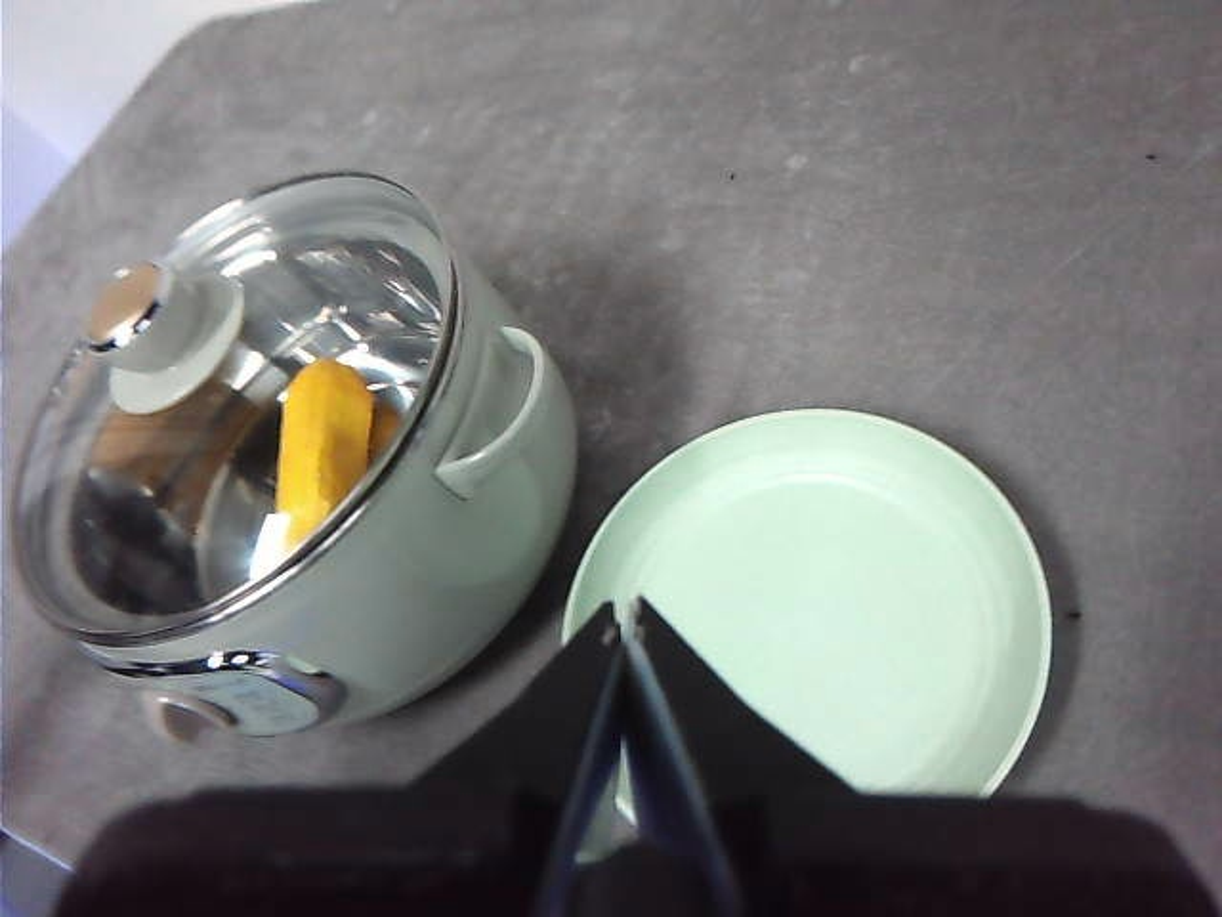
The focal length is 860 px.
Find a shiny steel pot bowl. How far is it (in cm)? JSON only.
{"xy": [146, 488], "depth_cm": 43.1}
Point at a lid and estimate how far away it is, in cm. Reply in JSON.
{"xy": [193, 463], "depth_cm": 45.7}
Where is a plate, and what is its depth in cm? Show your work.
Location: (842, 564)
Edges: (639, 482), (1044, 689)
Size in pixels = sqrt((1044 - 639)**2 + (689 - 482)**2) = 455 px
True size ~ 19.2 cm
Distance = focal length * true size / size in pixels = 860 * 19.2 / 455 = 36.3 cm
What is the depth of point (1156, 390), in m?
0.369
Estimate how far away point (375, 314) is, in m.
0.477
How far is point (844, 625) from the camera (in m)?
0.365
